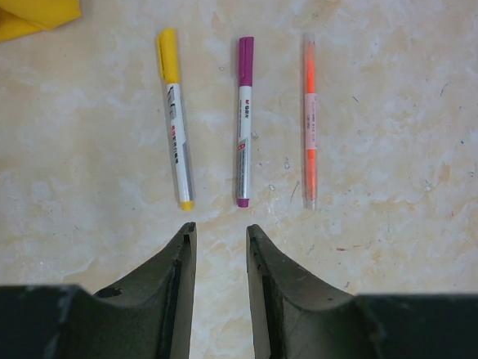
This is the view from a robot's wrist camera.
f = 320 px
If the purple pen @ x=246, y=43 tows the yellow-ended pen @ x=168, y=56 behind it, which way is the pair heading in the image, right or left?
Answer: right
If the aim is to nudge the yellow-ended pen @ x=168, y=56 so it ends up further from the orange pen @ x=310, y=97, should the gripper contact the yellow-ended pen @ x=168, y=56 on its left or right side from the camera's perspective?
Answer: right
